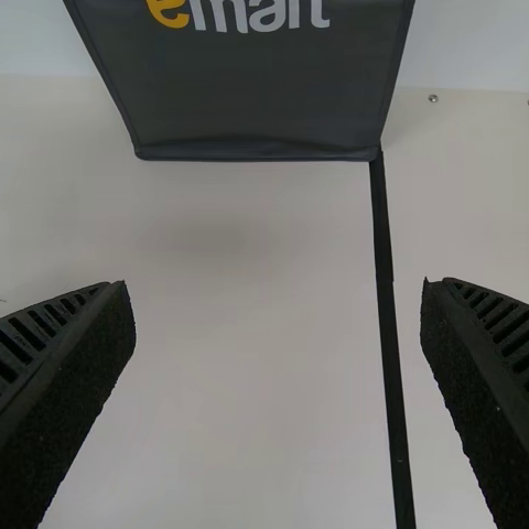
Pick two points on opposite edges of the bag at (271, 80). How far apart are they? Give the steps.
Real span ≈ 29.0 cm
Endpoints: (104, 80), (395, 80)
Span in the image = 395 - 104 = 291 px
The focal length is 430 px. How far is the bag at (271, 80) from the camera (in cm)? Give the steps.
Depth = focal length * real span / span in the image = 430 * 29.0 / 291 = 42.9 cm
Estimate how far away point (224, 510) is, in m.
0.37
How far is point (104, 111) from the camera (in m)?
0.56
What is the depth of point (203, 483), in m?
0.38
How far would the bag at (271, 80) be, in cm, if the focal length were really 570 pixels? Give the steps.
Depth = focal length * real span / span in the image = 570 * 29.0 / 291 = 56.8 cm
